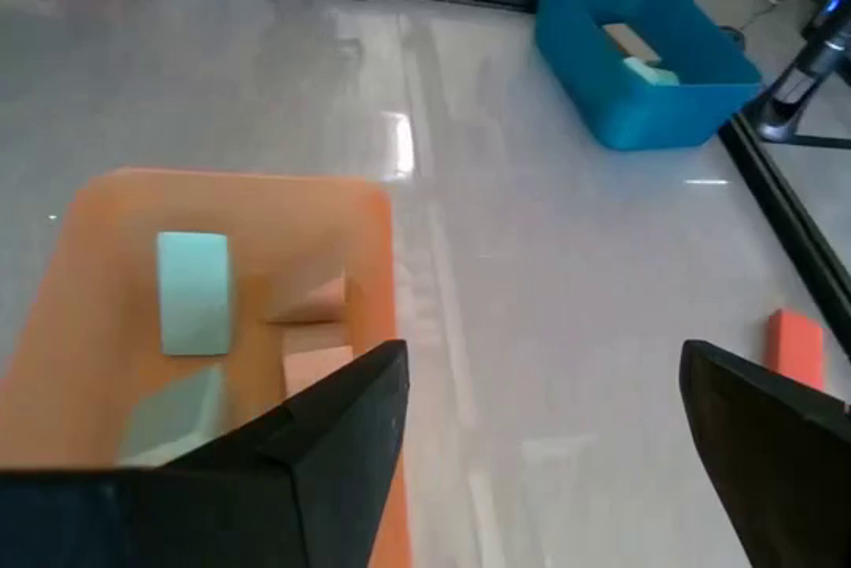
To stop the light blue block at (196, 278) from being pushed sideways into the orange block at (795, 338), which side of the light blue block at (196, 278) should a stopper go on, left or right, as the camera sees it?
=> Right
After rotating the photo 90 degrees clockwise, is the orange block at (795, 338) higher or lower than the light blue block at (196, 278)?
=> Lower
